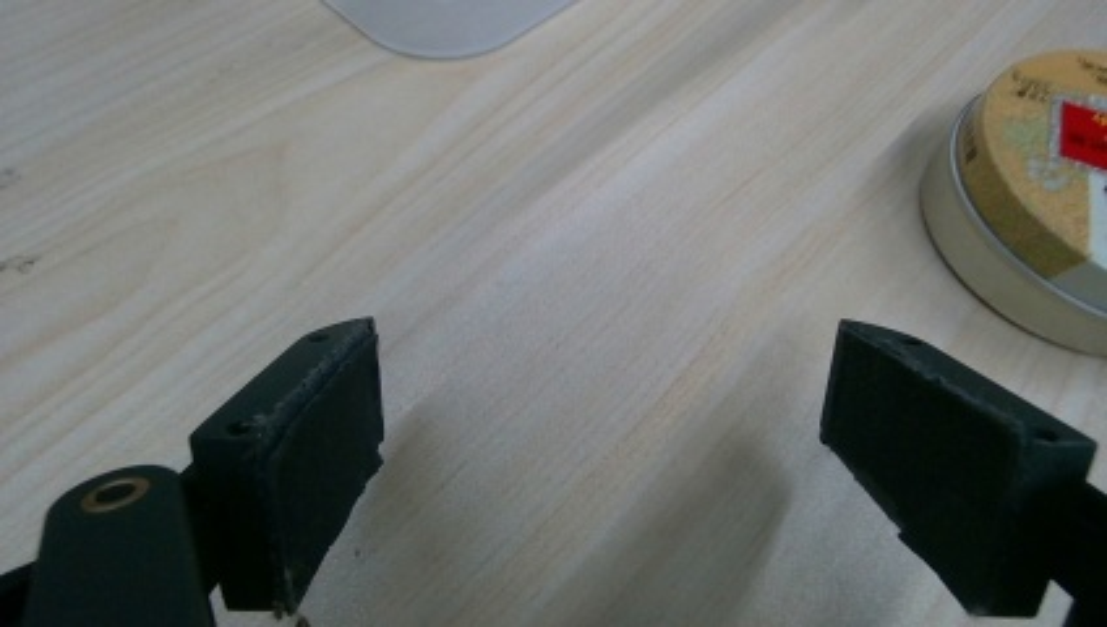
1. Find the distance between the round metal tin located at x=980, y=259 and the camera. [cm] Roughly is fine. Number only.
12
